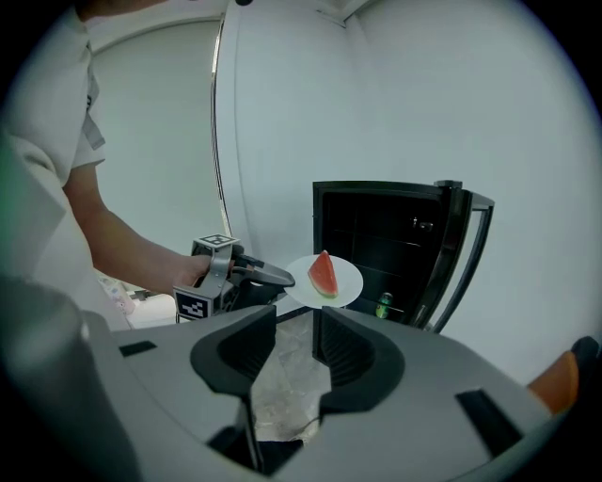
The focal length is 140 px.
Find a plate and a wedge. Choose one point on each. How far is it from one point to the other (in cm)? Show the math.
Plate: pixel (345, 283), depth ≈ 23.6 cm
Wedge: pixel (324, 276), depth ≈ 22.7 cm
Difference across the image ≈ 4.4 cm
Depth difference = 23.6 − 22.7 = 0.9 cm
Straight-line distance = √(difference across the image² + depth difference²) = √(4.4² + 0.9²) = 4.5 cm
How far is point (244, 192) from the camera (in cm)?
70.4
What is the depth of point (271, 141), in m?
0.674
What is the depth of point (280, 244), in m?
0.877
